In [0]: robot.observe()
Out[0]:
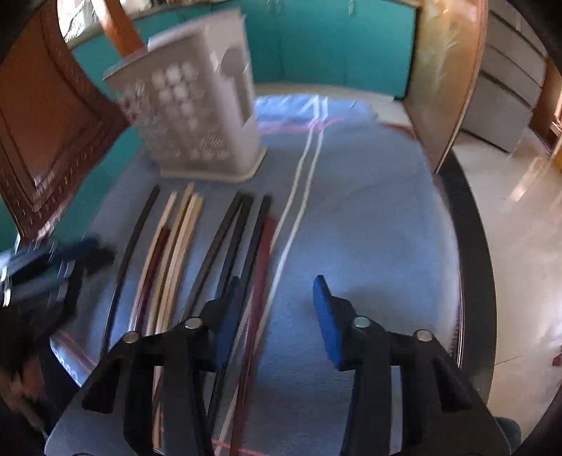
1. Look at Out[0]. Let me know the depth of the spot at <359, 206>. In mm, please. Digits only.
175
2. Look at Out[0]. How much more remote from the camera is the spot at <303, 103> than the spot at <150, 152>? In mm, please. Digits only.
52
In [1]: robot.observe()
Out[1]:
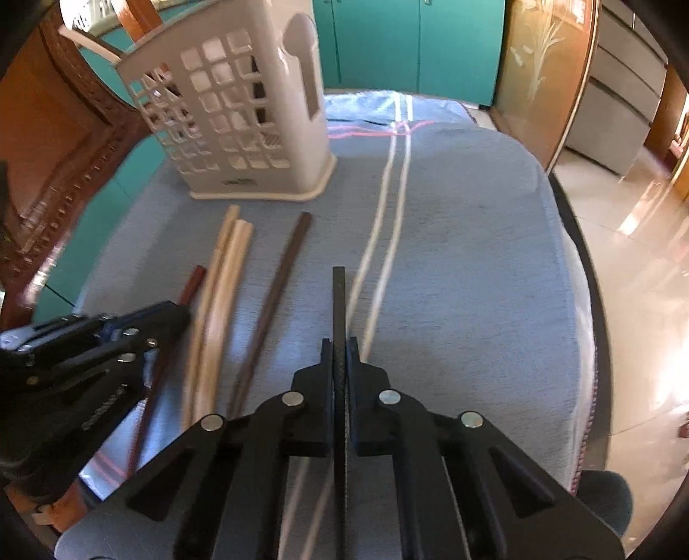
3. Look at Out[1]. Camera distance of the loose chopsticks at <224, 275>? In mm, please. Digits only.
159
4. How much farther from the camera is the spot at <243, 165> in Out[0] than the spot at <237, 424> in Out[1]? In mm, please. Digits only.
137
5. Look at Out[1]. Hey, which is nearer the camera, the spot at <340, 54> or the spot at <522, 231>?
spot at <522, 231>
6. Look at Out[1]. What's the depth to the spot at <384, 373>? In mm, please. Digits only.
94
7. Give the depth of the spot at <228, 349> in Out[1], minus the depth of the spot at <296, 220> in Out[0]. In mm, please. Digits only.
-43
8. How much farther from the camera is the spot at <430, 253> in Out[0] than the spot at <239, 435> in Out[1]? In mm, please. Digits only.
78
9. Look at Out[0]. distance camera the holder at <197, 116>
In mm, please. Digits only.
155
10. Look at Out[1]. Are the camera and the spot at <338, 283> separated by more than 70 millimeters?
yes
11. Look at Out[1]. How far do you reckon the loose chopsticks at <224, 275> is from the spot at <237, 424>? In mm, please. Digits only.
111
